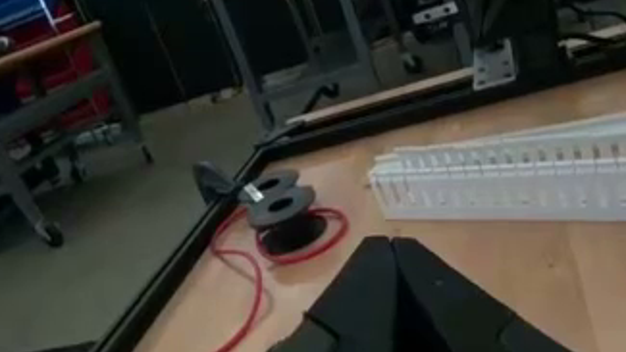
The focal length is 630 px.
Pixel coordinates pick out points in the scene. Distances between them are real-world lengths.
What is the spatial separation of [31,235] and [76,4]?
67.32 inches

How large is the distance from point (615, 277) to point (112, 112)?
4050 mm

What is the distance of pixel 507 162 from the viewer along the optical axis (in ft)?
1.652

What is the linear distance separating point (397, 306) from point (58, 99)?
149.80 inches

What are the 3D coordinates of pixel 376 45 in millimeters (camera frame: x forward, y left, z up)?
(3509, -362, 743)

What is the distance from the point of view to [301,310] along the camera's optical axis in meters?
0.471

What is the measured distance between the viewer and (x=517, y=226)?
464 mm

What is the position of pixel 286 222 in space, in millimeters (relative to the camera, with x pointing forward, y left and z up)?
(557, 23, -41)

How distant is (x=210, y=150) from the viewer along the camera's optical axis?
370.6 cm

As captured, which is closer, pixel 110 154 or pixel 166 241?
pixel 166 241

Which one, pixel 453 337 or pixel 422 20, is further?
pixel 422 20

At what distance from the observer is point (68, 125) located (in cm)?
390.6

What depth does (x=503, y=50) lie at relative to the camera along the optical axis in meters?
0.786

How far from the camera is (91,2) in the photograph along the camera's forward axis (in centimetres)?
430.5

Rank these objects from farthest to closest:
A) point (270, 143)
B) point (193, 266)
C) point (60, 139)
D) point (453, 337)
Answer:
1. point (60, 139)
2. point (270, 143)
3. point (193, 266)
4. point (453, 337)

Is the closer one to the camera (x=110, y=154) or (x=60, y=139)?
(x=60, y=139)

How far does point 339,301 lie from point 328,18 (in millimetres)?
3538

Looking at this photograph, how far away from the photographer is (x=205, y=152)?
3742 millimetres

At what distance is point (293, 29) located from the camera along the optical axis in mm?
3582

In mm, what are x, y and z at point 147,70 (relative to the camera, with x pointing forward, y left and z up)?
(4386, 1149, 740)

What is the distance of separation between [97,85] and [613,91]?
358.1 cm

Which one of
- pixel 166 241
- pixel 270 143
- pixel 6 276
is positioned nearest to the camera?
pixel 270 143

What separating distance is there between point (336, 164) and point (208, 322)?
27.6 cm
